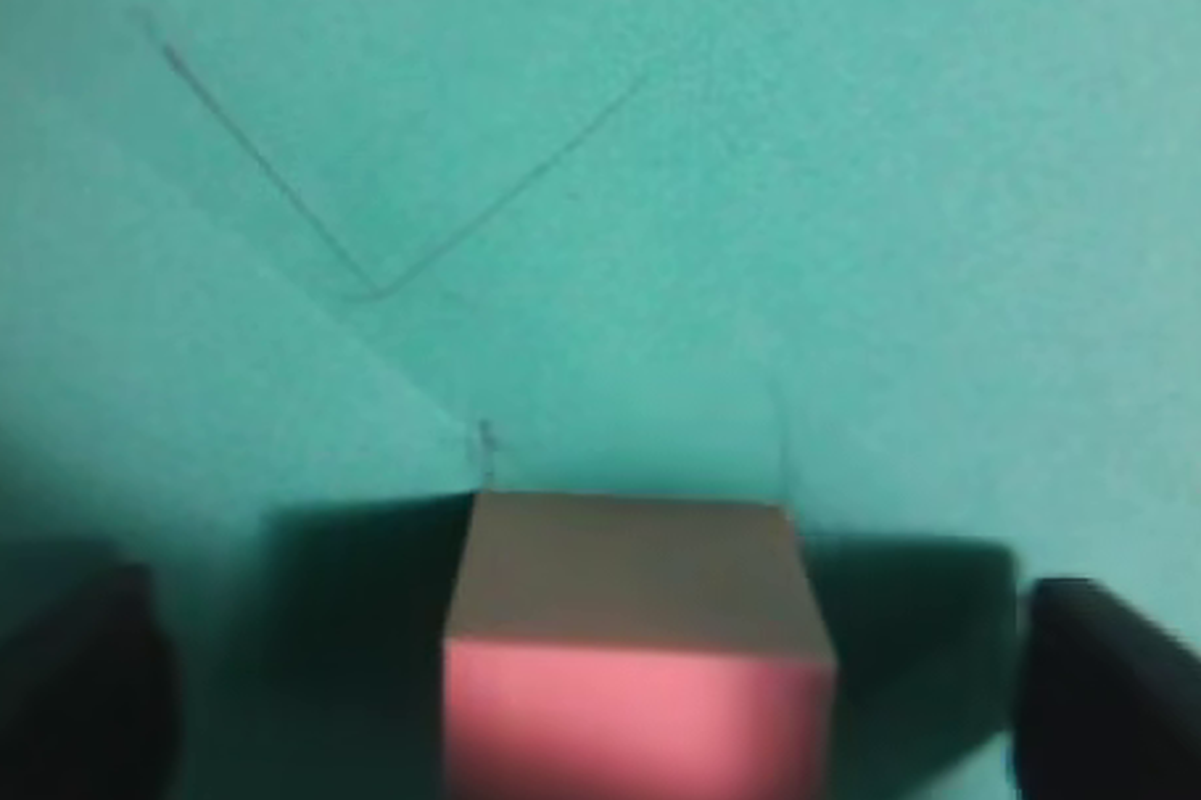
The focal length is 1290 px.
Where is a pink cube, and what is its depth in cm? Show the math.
Position in the image: (637, 669)
Opposite edges: (443, 725), (826, 730)
Size in the image = √((826 − 443)² + (730 − 725)²) = 383 px
True size ≈ 2.8 cm
Depth = focal length × true size ÷ size in the image = 1290 × 2.8 ÷ 383 = 9.4 cm
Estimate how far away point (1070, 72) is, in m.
0.118
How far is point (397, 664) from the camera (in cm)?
12.8
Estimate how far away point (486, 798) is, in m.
0.097
